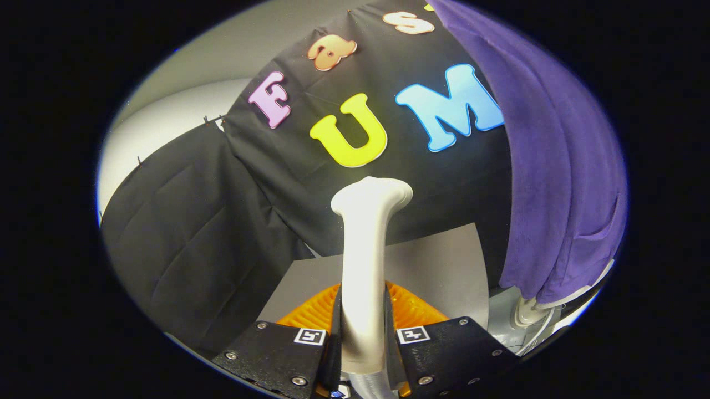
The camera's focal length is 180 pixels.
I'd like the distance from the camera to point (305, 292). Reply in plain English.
Around 373 mm.
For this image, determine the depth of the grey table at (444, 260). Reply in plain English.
Maybe 250 mm.
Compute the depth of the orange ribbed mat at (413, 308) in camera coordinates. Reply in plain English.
Close to 92 mm.
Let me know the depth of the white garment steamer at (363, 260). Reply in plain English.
The white garment steamer at (363, 260) sits about 124 mm away.
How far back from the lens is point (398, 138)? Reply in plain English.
630 mm from the camera.
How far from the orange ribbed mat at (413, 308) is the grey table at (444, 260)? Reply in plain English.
It comes to 187 mm.
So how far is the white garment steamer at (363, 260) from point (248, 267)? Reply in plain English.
The distance is about 932 mm.
